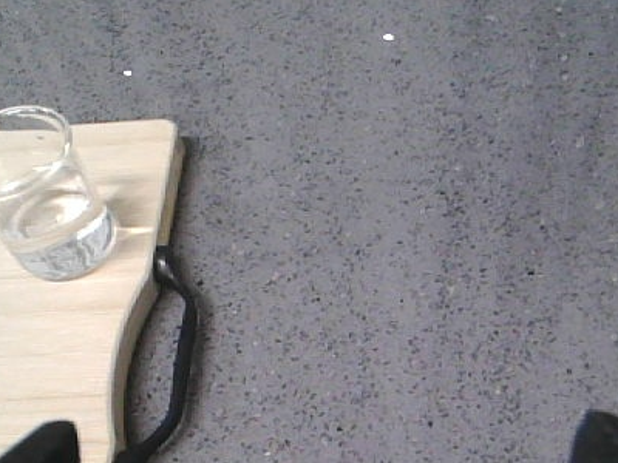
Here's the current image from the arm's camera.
I need the depth offset of the point at (118, 17) relative to the point at (20, 380), please. I need it in cm.
about 18.8 cm
I need the depth offset of the point at (244, 306) relative to the point at (85, 426), please. I need it in cm.
about 4.8 cm
Could you estimate how far the point at (447, 403) is from the camera, in cm?
about 29.2 cm
Checking: how far is the point at (20, 380) from the point at (410, 204), in cm?
about 18.7 cm
Depth to the point at (410, 204), please. I need it in cm.
about 36.1 cm
How much distance separates the camera from the point at (535, 275), in cm?
about 32.6 cm
